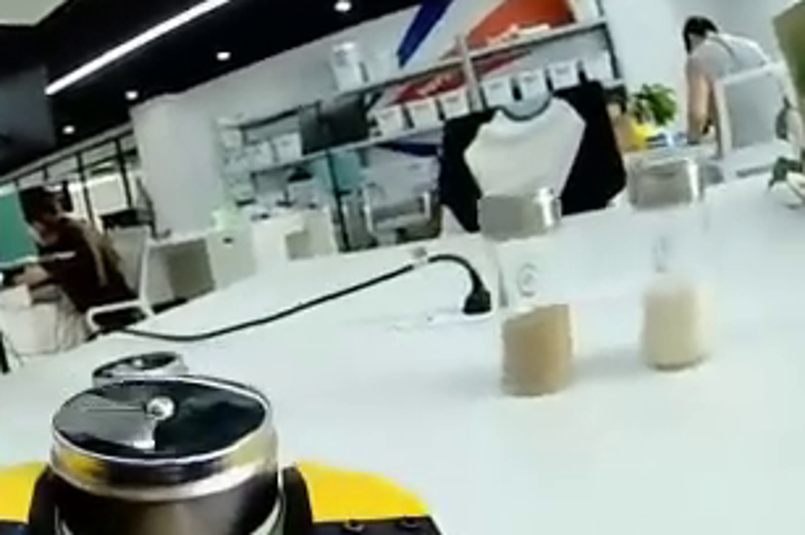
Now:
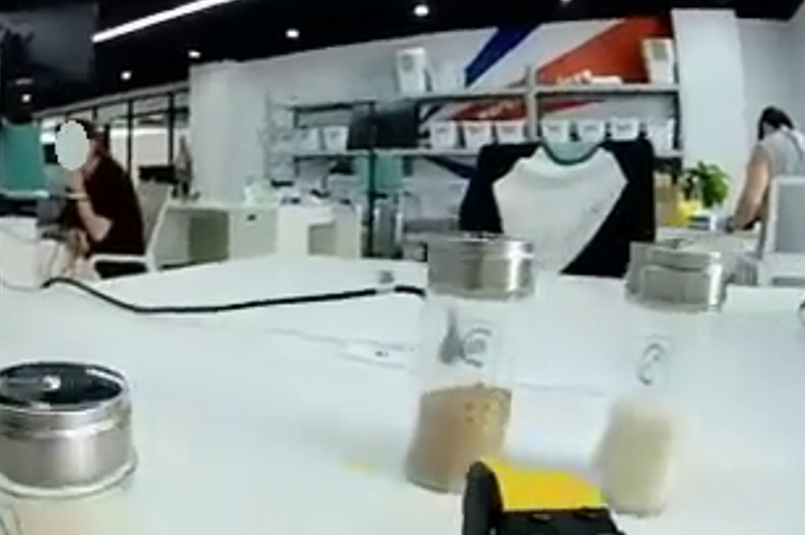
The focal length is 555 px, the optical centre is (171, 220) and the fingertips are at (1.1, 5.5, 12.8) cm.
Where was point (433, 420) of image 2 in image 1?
[517, 343]
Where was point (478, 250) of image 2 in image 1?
[515, 199]
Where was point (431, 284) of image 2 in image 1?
[486, 238]
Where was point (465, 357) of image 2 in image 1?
[520, 291]
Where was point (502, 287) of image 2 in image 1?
[540, 224]
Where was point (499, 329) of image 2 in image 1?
[542, 260]
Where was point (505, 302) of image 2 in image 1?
[544, 236]
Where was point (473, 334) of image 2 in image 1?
[523, 270]
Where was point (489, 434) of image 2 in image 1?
[561, 342]
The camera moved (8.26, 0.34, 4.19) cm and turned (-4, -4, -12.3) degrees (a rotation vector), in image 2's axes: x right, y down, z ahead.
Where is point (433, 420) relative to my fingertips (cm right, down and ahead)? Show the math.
Match in image 1: (517, 343)
Lens distortion: too large to triangulate
Estimated depth ≈ 22.7 cm
Right of the camera ≈ 12.3 cm
Down from the camera ≈ 9.4 cm
From the fingertips = (right, down, depth) - fingertips = (12.3, 9.4, 22.7) - (1.1, 5.5, 12.8) = (11.2, 3.9, 9.9) cm
Between the fingers? no
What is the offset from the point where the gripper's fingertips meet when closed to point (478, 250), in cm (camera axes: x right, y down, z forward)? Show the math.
Match in image 1: (515, 199)
Lens distortion: too large to triangulate
Estimated depth ≈ 21.4 cm
Right of the camera ≈ 13.3 cm
Down from the camera ≈ 1.3 cm
From the fingertips = (right, down, depth) - fingertips = (13.3, 1.3, 21.4) - (1.1, 5.5, 12.8) = (12.2, -4.2, 8.6) cm
Between the fingers? no
